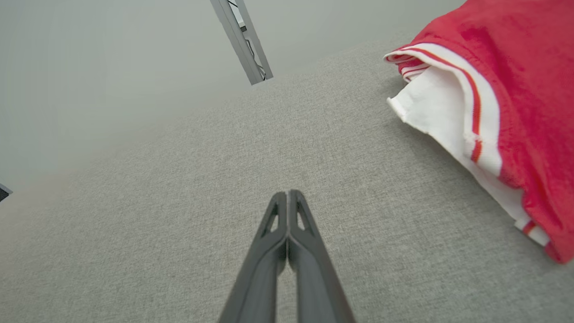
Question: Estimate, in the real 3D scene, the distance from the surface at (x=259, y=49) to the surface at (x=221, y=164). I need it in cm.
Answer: 50.0 centimetres

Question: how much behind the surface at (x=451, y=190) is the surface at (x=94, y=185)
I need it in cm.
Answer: 18.4 centimetres

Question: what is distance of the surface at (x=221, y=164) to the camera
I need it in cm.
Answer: 25.2 centimetres

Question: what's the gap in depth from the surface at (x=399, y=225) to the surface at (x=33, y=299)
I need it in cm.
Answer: 7.1 centimetres

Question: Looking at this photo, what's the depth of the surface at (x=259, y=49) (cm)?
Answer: 65.9 centimetres

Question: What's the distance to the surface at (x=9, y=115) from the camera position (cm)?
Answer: 68.8 centimetres

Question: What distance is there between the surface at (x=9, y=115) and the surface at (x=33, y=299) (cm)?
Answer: 77.9 centimetres

